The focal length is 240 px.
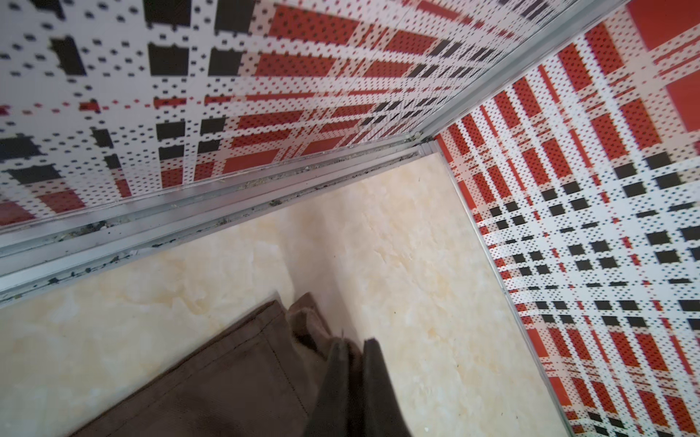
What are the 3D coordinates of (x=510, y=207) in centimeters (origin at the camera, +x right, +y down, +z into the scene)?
(33.2, -1.8, 52.0)

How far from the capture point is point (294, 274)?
28.0cm

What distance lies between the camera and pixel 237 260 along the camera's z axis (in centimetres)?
25.2

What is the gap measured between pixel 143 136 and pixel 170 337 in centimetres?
15.3

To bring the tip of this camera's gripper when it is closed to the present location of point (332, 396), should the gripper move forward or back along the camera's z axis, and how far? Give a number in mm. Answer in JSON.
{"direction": "back", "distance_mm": 29}

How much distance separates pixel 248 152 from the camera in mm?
290

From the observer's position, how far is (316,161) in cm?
39.3

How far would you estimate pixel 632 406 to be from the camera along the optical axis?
48.5 cm

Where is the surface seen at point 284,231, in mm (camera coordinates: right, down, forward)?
(-81, 16, 287)

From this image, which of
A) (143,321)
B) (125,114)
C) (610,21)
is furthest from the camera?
(610,21)

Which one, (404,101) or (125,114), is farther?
(404,101)

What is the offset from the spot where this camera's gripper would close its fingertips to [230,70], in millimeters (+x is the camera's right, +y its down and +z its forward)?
(-84, -143, 71)

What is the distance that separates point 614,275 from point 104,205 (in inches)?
29.34

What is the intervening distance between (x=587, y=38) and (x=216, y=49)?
0.502 metres

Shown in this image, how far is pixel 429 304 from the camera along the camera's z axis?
0.390m

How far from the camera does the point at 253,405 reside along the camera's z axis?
0.225 meters

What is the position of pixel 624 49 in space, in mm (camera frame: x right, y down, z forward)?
(377, -217, 340)

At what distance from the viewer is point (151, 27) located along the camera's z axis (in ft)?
0.393

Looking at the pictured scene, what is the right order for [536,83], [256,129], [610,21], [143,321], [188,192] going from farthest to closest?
[536,83]
[610,21]
[188,192]
[256,129]
[143,321]

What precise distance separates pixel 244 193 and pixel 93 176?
0.434 ft

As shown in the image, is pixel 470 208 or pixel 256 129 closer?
pixel 256 129

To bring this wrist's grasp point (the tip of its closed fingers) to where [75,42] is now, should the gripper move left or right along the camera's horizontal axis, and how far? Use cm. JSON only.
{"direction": "left", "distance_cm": 12.6}

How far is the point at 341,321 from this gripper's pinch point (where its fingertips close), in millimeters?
213

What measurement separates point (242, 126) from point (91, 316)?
0.601 ft

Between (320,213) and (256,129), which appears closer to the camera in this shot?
(256,129)

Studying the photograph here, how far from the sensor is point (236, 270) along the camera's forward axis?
24.8 cm

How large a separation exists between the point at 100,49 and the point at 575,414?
3.061 feet
